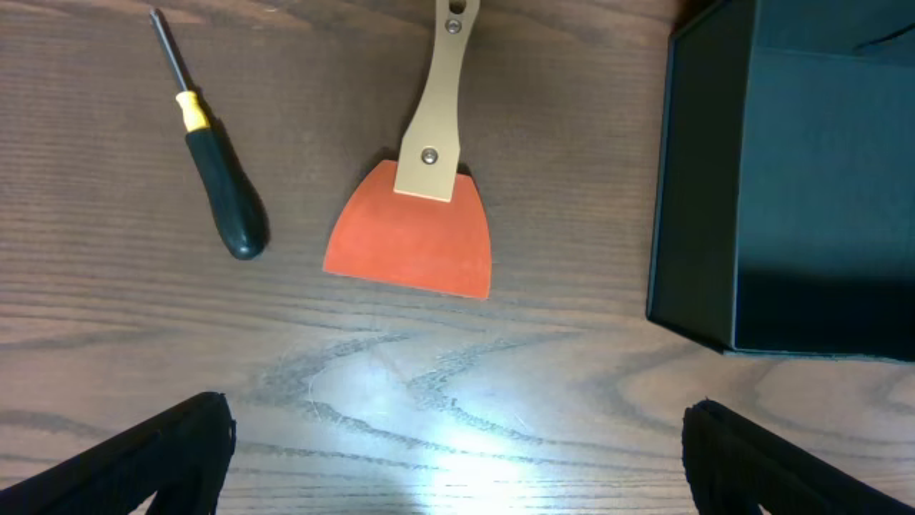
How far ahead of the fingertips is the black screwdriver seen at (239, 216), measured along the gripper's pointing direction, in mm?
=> approximately 170 mm
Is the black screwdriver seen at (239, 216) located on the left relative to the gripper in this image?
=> yes
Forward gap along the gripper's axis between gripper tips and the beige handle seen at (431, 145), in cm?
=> approximately 19.7 cm
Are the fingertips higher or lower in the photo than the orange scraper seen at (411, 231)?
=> lower
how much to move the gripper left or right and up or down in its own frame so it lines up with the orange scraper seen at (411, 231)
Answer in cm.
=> 2.9 cm left, then 3.2 cm down
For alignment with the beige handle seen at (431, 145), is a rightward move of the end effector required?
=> no
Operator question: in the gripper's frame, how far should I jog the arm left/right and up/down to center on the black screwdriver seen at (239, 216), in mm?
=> 123 mm left, then 20 mm down
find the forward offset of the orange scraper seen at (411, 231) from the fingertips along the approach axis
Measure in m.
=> approximately 0.178 m
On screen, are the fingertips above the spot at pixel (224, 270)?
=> no
